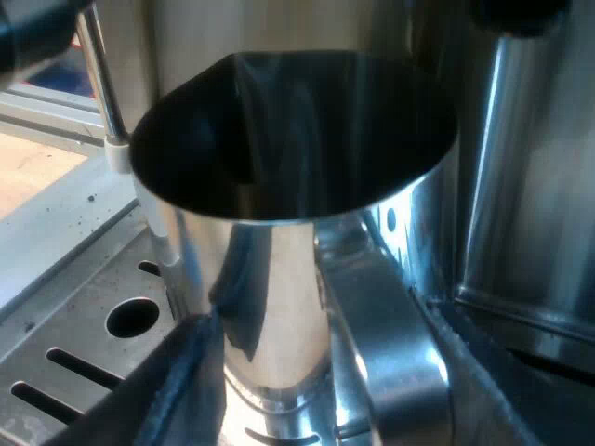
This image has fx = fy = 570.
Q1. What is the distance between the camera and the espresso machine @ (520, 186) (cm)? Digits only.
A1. 17.7

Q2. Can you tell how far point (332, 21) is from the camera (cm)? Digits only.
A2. 16.5

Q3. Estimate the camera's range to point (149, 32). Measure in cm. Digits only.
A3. 20.2

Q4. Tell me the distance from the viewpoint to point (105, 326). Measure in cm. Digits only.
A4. 21.0

